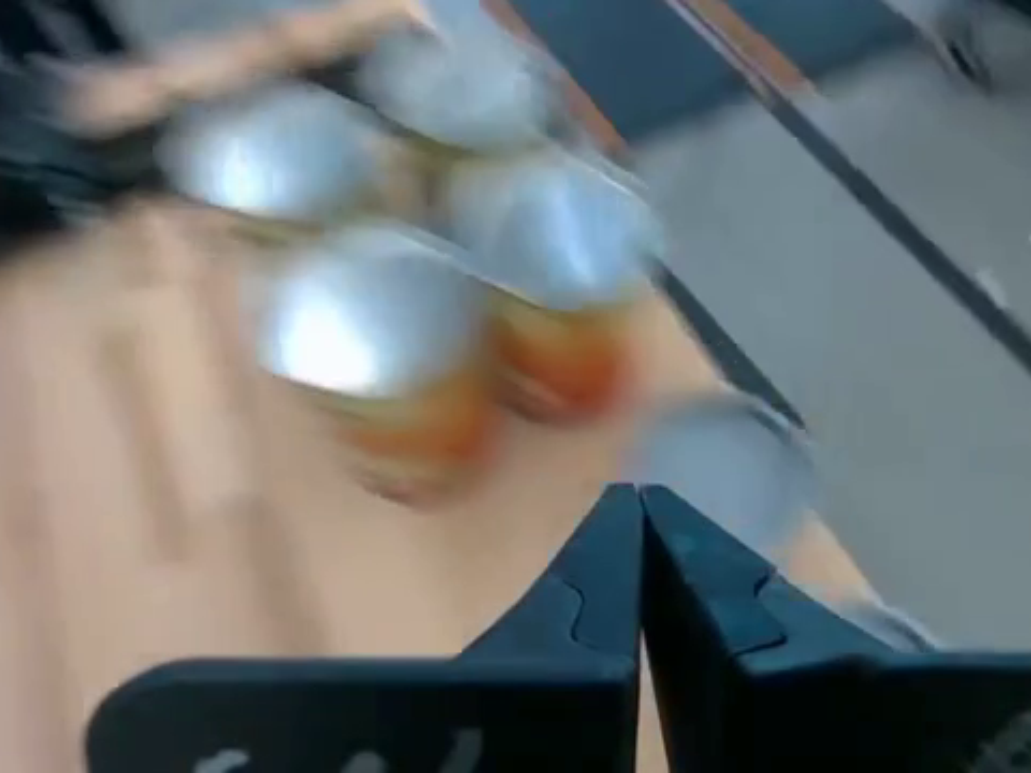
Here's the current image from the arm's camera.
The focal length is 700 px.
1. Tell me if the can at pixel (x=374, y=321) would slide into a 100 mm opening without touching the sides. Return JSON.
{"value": true}
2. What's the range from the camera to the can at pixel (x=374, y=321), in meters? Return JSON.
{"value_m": 0.222}
